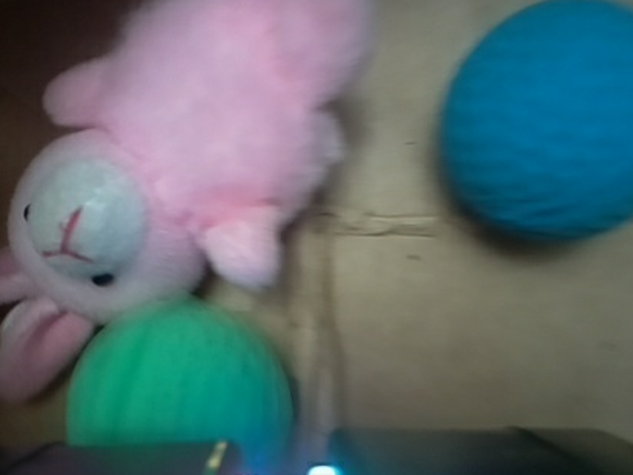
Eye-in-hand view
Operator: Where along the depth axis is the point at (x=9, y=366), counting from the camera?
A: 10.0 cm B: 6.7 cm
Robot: A: 10.0 cm
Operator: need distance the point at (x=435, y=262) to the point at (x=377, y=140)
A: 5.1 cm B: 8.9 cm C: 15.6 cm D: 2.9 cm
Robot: D: 2.9 cm
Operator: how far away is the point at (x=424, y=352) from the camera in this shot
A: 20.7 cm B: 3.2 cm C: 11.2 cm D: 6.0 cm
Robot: C: 11.2 cm
